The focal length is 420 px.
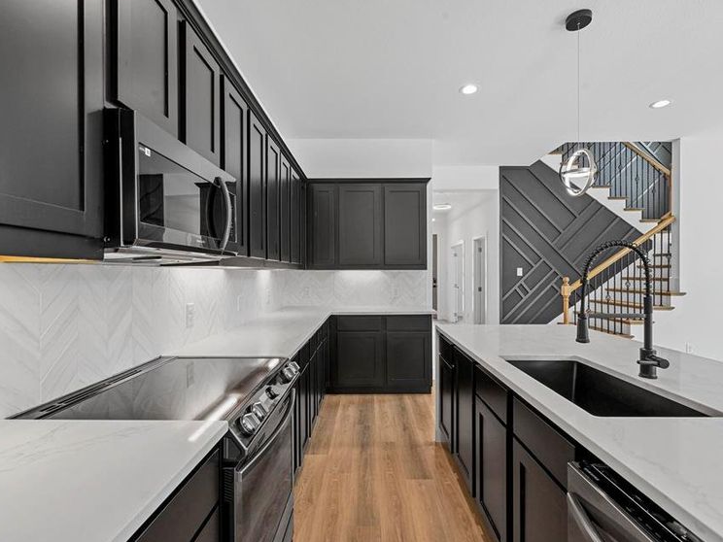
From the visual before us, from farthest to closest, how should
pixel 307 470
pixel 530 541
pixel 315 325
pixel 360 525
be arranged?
1. pixel 315 325
2. pixel 307 470
3. pixel 360 525
4. pixel 530 541

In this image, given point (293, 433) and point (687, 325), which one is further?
point (687, 325)

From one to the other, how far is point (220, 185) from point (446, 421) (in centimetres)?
222

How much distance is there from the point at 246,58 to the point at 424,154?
2.46 metres

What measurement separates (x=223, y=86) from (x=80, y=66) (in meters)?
1.17

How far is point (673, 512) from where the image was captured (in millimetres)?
735

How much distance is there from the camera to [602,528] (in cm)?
93

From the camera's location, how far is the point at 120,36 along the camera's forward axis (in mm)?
1204

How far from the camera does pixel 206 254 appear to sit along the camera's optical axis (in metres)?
1.62

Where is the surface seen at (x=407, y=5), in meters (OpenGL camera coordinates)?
(0.27, 1.55, -2.45)

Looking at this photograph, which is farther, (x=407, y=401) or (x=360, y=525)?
(x=407, y=401)

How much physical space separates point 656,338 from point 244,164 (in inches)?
220

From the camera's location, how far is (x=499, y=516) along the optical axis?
1.77m

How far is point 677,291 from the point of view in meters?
5.23

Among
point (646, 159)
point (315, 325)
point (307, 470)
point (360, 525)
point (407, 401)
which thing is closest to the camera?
point (360, 525)

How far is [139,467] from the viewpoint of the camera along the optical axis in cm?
90

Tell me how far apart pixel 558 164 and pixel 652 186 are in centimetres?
166

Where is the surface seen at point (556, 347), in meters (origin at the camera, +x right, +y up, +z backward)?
(1.04, -0.41, -2.21)

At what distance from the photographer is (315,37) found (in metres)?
2.80

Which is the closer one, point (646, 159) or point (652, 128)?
point (652, 128)

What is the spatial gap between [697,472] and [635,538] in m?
0.19

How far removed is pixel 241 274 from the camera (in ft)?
11.4

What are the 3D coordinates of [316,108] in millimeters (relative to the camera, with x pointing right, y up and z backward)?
(-430, 1551, -4003)
